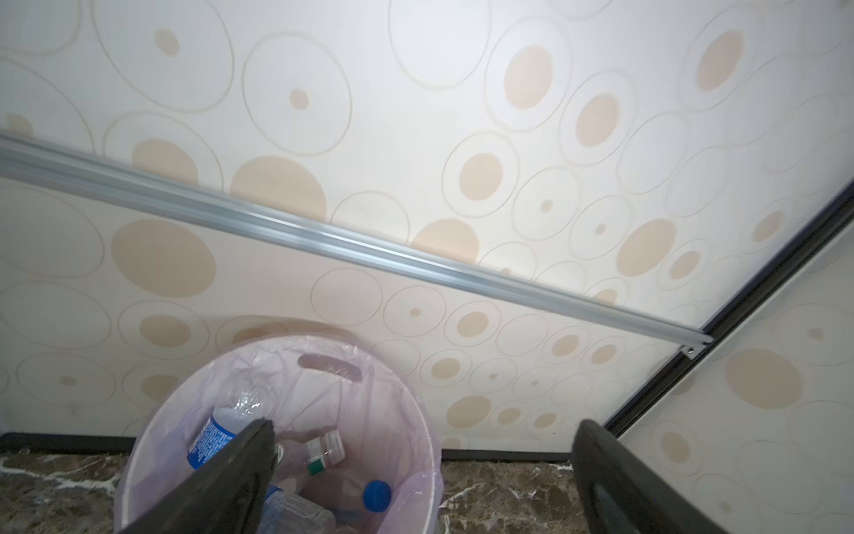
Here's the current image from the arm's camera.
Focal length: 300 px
(1) Is the white-capped bottle @ <247, 397> located at the right of the gripper, in this picture?
A) No B) Yes
Solution: A
(2) How far forward is the white-capped bottle @ <247, 397>, measured from the fingertips along where the gripper points?
A) 20 cm B) 9 cm C) 44 cm
Solution: A
